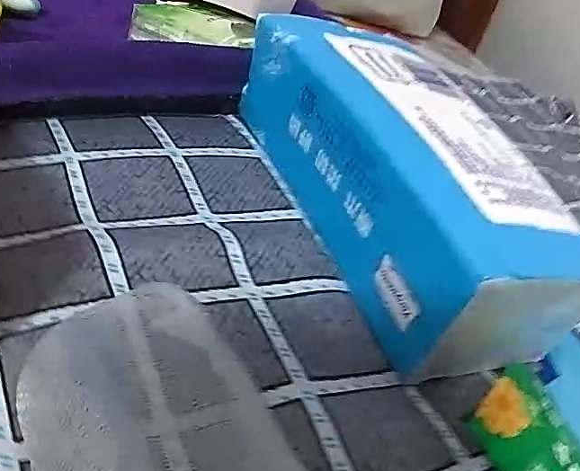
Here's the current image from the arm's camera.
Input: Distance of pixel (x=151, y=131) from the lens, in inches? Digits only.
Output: 9.3
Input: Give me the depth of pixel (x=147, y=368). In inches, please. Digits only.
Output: 5.6
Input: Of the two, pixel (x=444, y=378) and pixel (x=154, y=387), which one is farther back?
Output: pixel (x=444, y=378)
